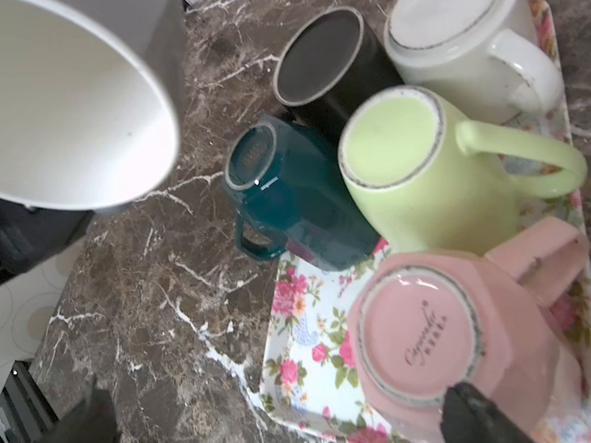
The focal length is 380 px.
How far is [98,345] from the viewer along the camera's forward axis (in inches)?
20.20

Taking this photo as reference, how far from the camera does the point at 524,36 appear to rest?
221mm

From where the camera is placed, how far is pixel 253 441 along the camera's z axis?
314mm

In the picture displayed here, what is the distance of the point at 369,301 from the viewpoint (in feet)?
0.525

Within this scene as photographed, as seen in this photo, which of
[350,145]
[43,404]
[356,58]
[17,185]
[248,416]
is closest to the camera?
[17,185]

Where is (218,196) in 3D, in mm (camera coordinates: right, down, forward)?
(-94, -30, 456)

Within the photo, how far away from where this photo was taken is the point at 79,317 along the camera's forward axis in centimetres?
57.8

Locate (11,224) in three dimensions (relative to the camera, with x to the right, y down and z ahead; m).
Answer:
(-0.121, 0.001, 0.157)

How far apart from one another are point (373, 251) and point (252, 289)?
0.132 meters

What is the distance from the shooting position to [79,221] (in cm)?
16.9

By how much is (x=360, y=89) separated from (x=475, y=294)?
0.505ft

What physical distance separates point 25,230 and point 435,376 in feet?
0.564

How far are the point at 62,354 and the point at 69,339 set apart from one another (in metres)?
0.022

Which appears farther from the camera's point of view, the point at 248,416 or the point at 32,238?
the point at 248,416

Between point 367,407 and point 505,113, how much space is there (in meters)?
0.207

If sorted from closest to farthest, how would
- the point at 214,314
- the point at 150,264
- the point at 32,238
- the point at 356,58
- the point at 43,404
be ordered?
the point at 32,238 < the point at 356,58 < the point at 214,314 < the point at 150,264 < the point at 43,404

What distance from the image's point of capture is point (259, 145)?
239 mm

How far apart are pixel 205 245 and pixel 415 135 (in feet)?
1.018

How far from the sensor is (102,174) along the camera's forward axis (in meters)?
0.135

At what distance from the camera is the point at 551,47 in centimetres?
25.0

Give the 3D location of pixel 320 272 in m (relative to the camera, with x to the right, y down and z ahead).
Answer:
(0.020, 0.038, 0.322)

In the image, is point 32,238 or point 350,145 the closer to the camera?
point 32,238

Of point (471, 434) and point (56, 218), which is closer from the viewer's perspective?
point (471, 434)
